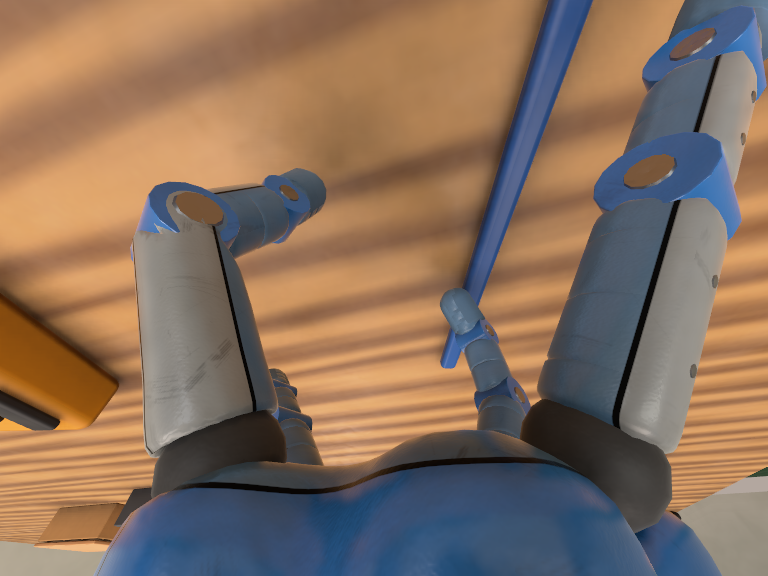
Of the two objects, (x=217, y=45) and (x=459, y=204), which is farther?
(x=459, y=204)

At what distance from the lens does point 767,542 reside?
11.414 feet

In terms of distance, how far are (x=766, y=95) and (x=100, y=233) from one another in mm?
318

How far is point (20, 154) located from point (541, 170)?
0.24 metres

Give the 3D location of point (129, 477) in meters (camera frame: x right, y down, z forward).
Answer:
(-0.442, 0.329, 0.488)

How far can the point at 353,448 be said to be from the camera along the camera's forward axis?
389 millimetres

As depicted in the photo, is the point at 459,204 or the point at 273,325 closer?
the point at 459,204

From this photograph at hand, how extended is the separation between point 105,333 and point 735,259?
431mm

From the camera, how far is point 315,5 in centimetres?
9.5

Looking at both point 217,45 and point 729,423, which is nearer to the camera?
point 217,45

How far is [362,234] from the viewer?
0.16 metres

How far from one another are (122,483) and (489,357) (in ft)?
2.39

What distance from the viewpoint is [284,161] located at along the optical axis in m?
0.13

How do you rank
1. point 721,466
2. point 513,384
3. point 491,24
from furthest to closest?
point 721,466
point 513,384
point 491,24

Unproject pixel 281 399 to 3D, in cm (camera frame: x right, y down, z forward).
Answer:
(-5.2, 5.6, 14.2)

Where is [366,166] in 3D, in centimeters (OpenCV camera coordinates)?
(-0.8, -5.7, 13.1)

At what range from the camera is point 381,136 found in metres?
0.12

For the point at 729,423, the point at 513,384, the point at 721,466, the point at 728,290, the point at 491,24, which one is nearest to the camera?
the point at 491,24

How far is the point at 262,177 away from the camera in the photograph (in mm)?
135

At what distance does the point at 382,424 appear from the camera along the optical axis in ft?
1.09

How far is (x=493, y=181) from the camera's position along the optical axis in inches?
5.36

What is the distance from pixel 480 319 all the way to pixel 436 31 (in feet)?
0.40

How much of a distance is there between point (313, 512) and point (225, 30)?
144 millimetres
